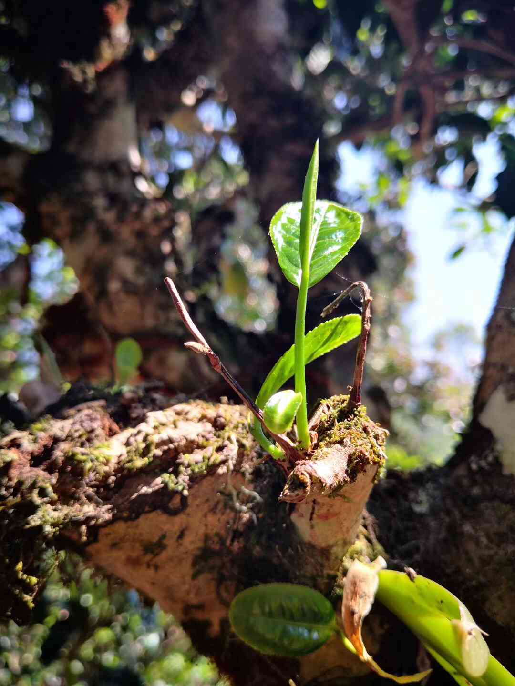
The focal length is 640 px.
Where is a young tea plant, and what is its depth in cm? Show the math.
Position in the image: (302, 267)
Edge pixels: (272, 456), (316, 143)
Apparent size = sqrt((316 - 272)**2 + (456 - 143)**2) = 316 px
Real size ~ 10.0 cm
Distance = focal length * real size / apparent size = 640 * 10.0 / 316 = 20.3 cm
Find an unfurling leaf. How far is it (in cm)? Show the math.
Position in the image: (312, 352)
Edge pixels: (250, 429), (347, 314)
Apparent size = sqrt((347 - 250)**2 + (429 - 314)**2) = 150 px
Real size ~ 4.9 cm
Distance = focal length * real size / apparent size = 640 * 4.9 / 150 = 20.9 cm
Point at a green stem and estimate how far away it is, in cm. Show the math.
Position in the image: (303, 291)
Edge pixels: (300, 445), (316, 140)
Apparent size = sqrt((316 - 300)**2 + (445 - 140)**2) = 305 px
Real size ~ 8.9 cm
Distance = focal length * real size / apparent size = 640 * 8.9 / 305 = 18.7 cm
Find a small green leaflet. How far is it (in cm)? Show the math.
Position in the image: (282, 618)
Edge pixels: (229, 612), (335, 626)
Apparent size = sqrt((335 - 229)**2 + (626 - 612)**2) = 107 px
Real size ~ 3.5 cm
Distance = focal length * real size / apparent size = 640 * 3.5 / 107 = 20.9 cm
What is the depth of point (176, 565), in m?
0.222
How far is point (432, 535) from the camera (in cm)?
24.5
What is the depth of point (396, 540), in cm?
24.9
